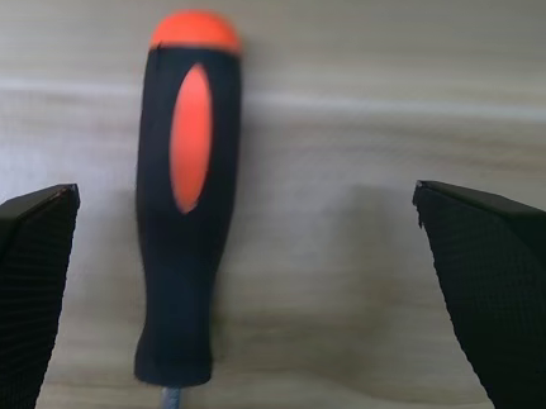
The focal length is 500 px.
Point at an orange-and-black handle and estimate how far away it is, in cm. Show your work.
Location: (190, 105)
Edge pixels: (171, 387), (198, 12)
Apparent size = sqrt((198 - 171)^2 + (387 - 12)^2) = 376 px
True size ≈ 9.3 cm
Distance from the camera = focal length * true size / apparent size = 500 * 9.3 / 376 = 12.4 cm
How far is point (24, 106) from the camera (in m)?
0.143
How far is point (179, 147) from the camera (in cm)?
12.1
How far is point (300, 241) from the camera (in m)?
0.134
